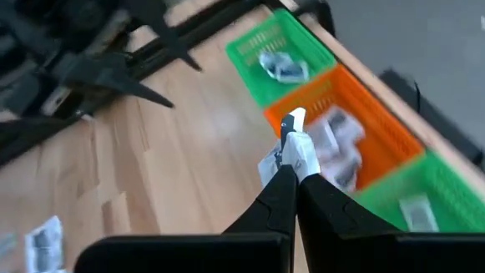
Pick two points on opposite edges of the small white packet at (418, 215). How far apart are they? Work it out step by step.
Physical size ≈ 2.7 cm
Endpoints: (405, 220), (431, 211)
Size in pixels = √((431 - 405)² + (220 - 211)²) = 28 px
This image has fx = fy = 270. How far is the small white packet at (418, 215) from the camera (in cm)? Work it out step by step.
Depth = focal length · physical size / size in pixels = 270 · 2.7 / 28 = 26.0 cm
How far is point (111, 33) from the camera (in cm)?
22.5
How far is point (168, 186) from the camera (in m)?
0.39
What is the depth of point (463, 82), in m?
1.22
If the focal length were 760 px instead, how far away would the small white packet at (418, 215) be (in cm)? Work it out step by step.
Depth = focal length · physical size / size in pixels = 760 · 2.7 / 28 = 73.3 cm
